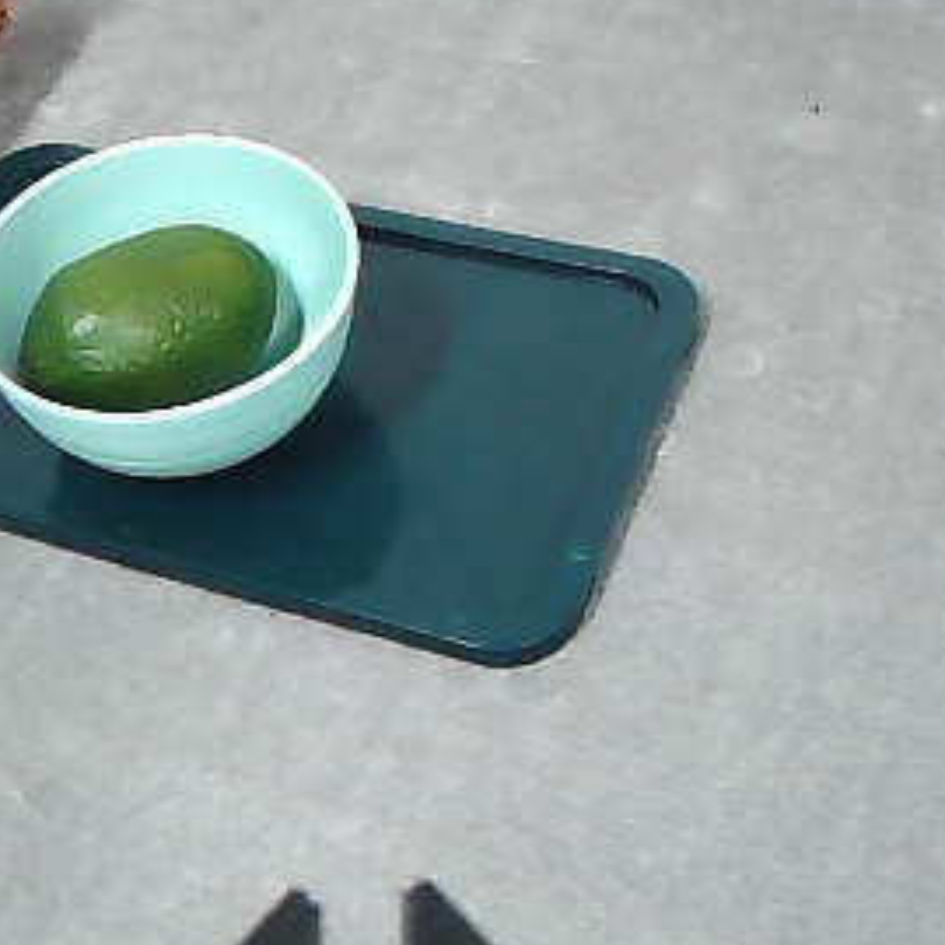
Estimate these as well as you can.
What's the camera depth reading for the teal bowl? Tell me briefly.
In this image, the depth of the teal bowl is roughly 0.493 meters.
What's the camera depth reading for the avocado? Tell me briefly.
In this image, the depth of the avocado is roughly 0.463 meters.
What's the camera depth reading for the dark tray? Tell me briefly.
In this image, the depth of the dark tray is roughly 0.478 meters.
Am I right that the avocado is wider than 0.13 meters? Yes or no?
no
